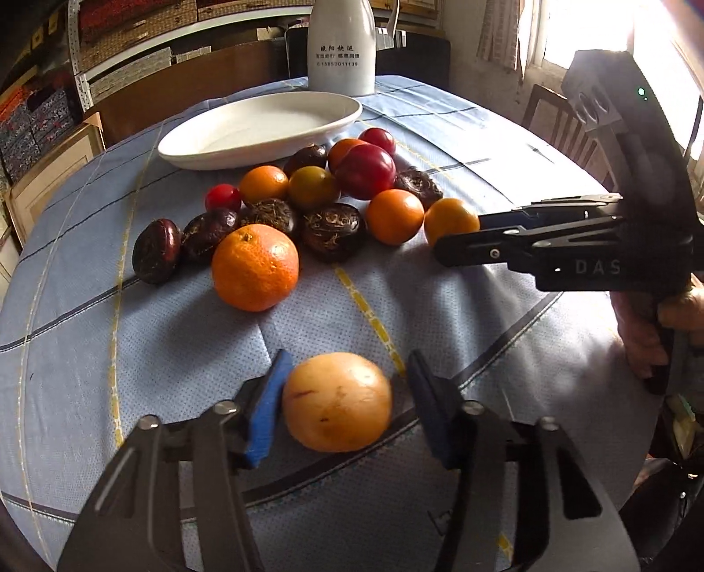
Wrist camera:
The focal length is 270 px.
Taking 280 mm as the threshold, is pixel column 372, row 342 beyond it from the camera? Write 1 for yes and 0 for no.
0
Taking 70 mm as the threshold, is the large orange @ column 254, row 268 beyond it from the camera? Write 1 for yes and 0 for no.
1
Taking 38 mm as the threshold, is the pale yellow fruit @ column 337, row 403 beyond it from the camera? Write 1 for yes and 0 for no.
1
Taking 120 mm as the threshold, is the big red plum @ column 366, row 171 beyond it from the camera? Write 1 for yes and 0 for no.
1
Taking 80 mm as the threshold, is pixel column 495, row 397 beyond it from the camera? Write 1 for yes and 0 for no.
1
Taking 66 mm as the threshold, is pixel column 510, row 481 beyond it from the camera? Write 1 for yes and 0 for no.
1
